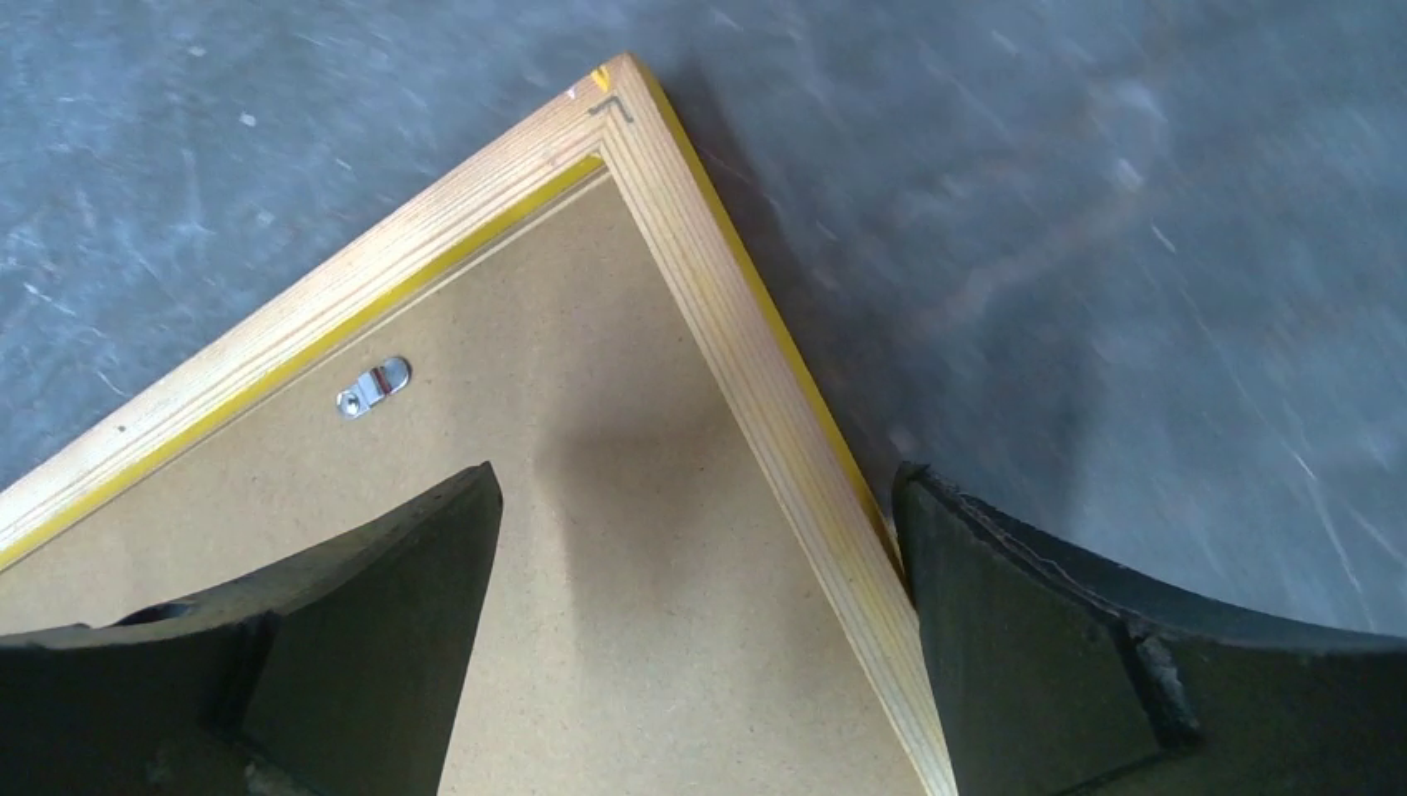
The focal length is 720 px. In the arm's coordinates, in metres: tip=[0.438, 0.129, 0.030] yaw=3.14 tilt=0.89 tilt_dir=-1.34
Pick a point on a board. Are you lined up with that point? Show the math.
Board: at (631, 630)
Where the gripper would land if lowered vertically: (706, 474)
Offset right in the picture ≈ -0.019 m
Offset up in the picture ≈ -0.038 m
Picture right, in the arm's axes = (cos(yaw), sin(yaw)) = (cos(3.14), sin(3.14)) = (-1.000, 0.002)
Picture up, in the arm's axes = (-sin(yaw), cos(yaw)) = (-0.002, -1.000)
Move = offset right × picture right + offset up × picture up = -0.019 × (-1.000, 0.002) + (-0.038) × (-0.002, -1.000) = (0.019, 0.038) m
Goal = tip + move = (0.438, 0.129) + (0.019, 0.038) = (0.457, 0.167) m
Length of the move = √(0.019² + 0.038²) = 0.042 m
Lined up (within 0.02 m)? 0.042 ≥ 0.02, so no
